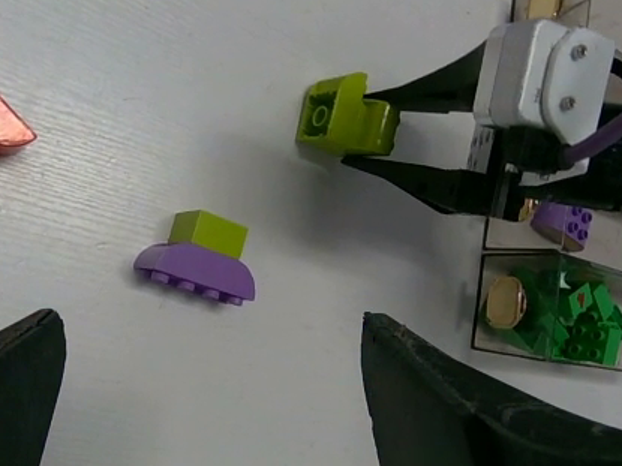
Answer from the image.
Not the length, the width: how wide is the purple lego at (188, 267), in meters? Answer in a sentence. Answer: My estimate is 0.024 m.
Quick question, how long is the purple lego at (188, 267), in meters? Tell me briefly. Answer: Roughly 0.065 m.
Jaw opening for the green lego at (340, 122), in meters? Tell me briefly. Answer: Looks like 0.062 m.
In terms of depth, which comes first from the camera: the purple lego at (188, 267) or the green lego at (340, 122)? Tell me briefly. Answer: Should be the purple lego.
